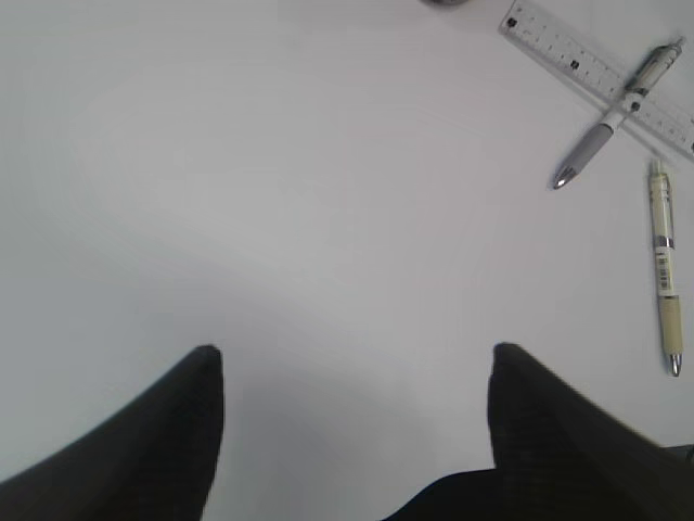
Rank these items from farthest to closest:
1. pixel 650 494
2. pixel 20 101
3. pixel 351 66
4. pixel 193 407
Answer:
pixel 351 66, pixel 20 101, pixel 193 407, pixel 650 494

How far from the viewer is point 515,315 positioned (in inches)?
13.10

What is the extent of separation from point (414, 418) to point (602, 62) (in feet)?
0.847

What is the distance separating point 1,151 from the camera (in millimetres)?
269

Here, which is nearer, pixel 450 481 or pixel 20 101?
pixel 20 101

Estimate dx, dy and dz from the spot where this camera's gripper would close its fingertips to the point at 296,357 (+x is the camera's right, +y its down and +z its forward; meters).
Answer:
(-0.031, 0.033, 0.179)

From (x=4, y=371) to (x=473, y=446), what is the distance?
25.8 cm

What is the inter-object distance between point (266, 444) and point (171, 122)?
0.182 meters

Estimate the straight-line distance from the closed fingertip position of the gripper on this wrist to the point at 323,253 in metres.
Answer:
0.188

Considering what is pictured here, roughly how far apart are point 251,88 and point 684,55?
29.7 cm

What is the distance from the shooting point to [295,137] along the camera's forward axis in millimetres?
304

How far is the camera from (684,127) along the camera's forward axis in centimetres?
36.4

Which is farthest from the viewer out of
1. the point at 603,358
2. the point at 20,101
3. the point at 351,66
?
the point at 603,358

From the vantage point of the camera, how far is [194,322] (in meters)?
0.287

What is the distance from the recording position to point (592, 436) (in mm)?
81

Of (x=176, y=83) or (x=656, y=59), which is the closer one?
(x=176, y=83)

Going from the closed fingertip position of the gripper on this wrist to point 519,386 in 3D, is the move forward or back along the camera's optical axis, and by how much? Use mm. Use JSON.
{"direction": "back", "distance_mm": 20}

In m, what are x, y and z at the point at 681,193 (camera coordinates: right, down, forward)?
(0.226, -0.033, 0.365)

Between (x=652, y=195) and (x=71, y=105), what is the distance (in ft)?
1.168

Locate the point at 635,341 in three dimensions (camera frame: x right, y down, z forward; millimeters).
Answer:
(189, 64, 353)

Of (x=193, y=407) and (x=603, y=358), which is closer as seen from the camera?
(x=193, y=407)

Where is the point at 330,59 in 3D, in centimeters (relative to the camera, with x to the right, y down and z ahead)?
(-1.0, -10.7, 31.1)

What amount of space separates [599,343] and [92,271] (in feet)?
1.001

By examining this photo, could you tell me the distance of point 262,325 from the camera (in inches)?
11.65

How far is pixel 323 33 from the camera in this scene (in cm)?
31.0

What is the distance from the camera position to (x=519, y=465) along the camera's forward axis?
10.2 cm

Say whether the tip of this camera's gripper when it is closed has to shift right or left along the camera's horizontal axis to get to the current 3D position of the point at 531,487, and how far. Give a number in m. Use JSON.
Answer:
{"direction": "right", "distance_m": 0.031}
